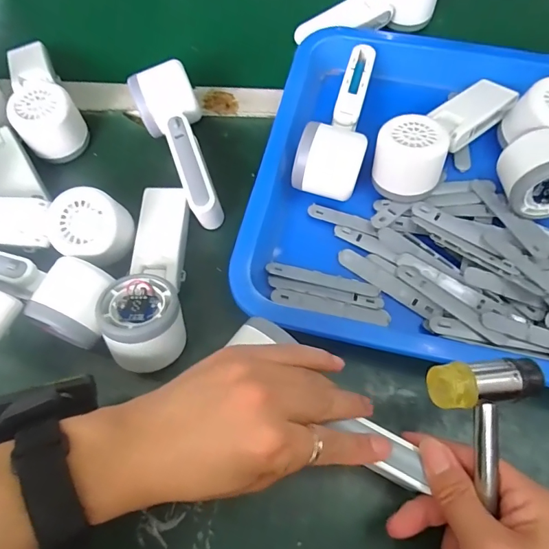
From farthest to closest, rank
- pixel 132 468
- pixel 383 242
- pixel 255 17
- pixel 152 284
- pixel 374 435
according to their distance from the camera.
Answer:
pixel 255 17 → pixel 383 242 → pixel 152 284 → pixel 374 435 → pixel 132 468

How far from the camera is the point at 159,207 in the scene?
14.68 inches

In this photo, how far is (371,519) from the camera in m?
0.29

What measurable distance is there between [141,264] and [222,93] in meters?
0.23

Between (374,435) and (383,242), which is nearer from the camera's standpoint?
(374,435)

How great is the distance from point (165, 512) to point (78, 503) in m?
0.10

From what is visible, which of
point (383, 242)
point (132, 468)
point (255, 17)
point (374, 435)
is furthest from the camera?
point (255, 17)

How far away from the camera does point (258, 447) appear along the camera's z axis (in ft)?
0.70

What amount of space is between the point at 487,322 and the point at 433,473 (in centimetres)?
12.8

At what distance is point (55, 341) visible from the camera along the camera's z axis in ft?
1.10

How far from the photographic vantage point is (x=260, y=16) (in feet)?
2.92

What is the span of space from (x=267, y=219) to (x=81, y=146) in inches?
8.23

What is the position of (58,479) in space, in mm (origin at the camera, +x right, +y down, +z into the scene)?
(-108, 103, 211)

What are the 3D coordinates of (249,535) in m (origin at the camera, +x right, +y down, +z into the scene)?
(-0.017, 0.177, 0.289)

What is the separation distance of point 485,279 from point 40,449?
0.32 m

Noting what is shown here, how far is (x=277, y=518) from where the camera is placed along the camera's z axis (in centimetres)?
29.3

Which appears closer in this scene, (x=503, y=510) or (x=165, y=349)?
(x=503, y=510)

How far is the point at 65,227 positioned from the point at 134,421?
0.17 meters

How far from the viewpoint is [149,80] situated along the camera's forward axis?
397 millimetres

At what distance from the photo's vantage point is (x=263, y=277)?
0.36 meters

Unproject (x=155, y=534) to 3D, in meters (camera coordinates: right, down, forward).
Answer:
(-0.081, 0.178, 0.289)

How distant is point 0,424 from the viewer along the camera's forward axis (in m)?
0.24

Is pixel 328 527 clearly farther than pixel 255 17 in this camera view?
No
